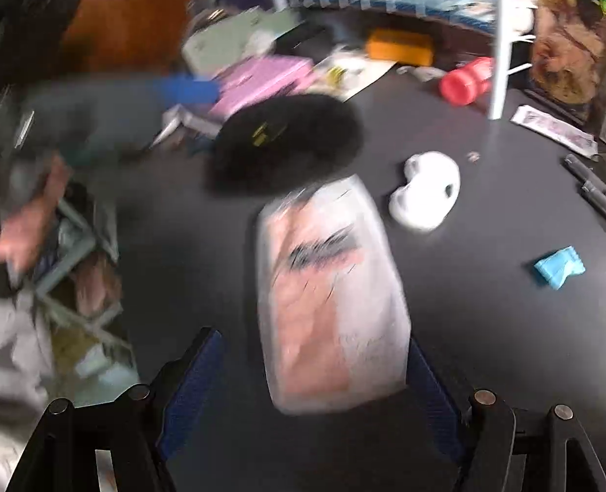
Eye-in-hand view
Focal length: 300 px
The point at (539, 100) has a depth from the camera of 0.203 meters.
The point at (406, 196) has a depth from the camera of 0.153 meters.
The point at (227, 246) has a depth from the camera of 0.183 meters.
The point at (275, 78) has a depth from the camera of 0.242 meters.
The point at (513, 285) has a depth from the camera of 0.123 meters.
